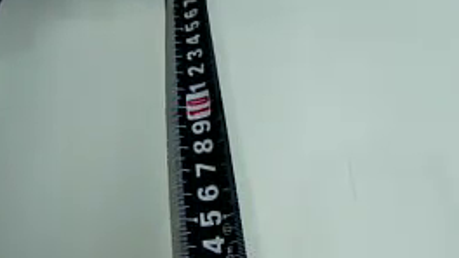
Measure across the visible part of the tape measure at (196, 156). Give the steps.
Real size ≈ 2.6 cm
Edge pixels: (170, 160), (230, 152)
Apparent size = √((230 - 170)² + (160 - 152)²) = 61 px
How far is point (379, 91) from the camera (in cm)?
16.6
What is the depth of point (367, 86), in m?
0.167
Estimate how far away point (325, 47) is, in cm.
17.9
